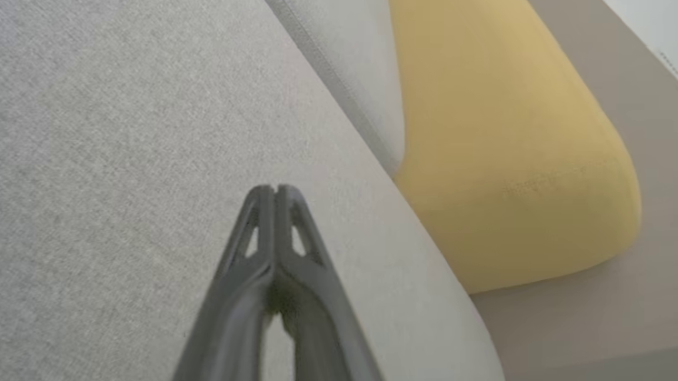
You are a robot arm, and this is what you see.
The point at (597, 154) or the point at (445, 286): which one is nearer the camera? Tell me briefly.
=> Looks like the point at (445, 286).
Range to the point at (648, 38) in millimetres? Tell me briefly.
=> 1600 millimetres.
Looking at this photo, what's the depth of the point at (33, 96) in millimetres? Tell me briefly.
=> 161 millimetres, roughly.
Measure how much further back the point at (345, 152) is relative to the point at (193, 183). (Unit: millimetres) Tell me briefly.
=> About 212 millimetres further away.
Let me know the depth of the point at (70, 243). (Unit: millimetres) Answer in a sentence.
=> I'd say 161 millimetres.
